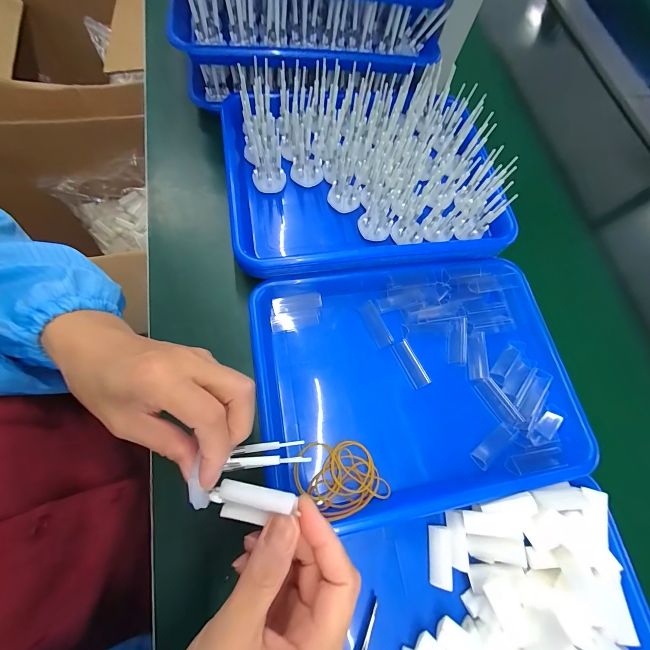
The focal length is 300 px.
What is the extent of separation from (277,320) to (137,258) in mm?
402

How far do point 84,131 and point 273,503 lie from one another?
2.774 feet

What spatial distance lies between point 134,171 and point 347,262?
711 millimetres

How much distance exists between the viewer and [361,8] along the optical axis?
0.356 metres

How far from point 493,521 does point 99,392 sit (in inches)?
12.90

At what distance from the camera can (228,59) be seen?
0.347 m

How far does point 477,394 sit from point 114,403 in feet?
1.109

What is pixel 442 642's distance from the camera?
24.9 centimetres

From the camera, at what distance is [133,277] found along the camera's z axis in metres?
0.585

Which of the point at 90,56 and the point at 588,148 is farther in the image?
the point at 588,148

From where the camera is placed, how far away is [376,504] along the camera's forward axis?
278mm

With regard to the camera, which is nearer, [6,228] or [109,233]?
[6,228]

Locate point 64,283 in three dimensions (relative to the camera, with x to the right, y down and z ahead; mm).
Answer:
(-193, -31, 224)

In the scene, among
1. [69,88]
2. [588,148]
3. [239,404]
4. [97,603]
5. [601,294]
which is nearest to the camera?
[239,404]

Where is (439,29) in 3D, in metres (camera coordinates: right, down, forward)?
(0.148, -0.380, 0.389)

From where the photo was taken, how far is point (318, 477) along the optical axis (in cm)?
29.0

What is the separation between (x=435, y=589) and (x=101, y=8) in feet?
4.467

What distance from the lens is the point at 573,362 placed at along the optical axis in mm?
1066

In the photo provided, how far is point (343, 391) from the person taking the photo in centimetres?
32.7

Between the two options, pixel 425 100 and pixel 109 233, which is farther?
pixel 109 233

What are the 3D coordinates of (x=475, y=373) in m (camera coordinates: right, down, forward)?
(0.171, 0.055, 0.342)

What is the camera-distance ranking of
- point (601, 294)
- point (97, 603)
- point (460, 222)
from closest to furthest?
point (97, 603) → point (460, 222) → point (601, 294)

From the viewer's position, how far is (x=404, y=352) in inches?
13.44
